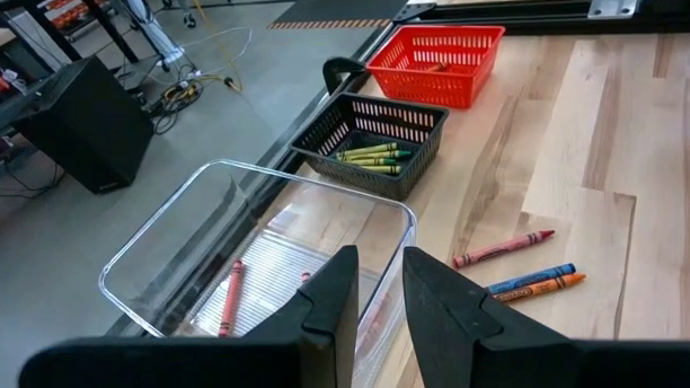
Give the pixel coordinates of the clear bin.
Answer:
(188,235)

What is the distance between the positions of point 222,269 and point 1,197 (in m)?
3.093

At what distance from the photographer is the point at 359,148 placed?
0.478 m

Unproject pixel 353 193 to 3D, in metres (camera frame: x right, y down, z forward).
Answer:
(0.010, -0.001, 0.425)

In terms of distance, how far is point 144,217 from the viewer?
1926 mm

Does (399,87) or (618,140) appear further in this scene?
(399,87)

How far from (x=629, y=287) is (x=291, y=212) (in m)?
0.329

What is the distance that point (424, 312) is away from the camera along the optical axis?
0.264ft

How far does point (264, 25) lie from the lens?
130.22 inches

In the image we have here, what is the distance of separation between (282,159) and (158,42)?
331.9cm

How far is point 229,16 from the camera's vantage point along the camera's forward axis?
3723mm

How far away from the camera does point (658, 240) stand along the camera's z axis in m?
0.292

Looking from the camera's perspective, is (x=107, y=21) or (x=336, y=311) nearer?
(x=336, y=311)

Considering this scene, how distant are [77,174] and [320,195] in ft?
7.236

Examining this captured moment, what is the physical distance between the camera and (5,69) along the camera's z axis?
2058 mm

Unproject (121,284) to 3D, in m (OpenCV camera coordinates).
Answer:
(-0.197, 0.080, 0.319)

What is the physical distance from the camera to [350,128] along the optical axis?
19.40 inches

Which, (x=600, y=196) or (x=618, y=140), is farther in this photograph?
(x=618, y=140)
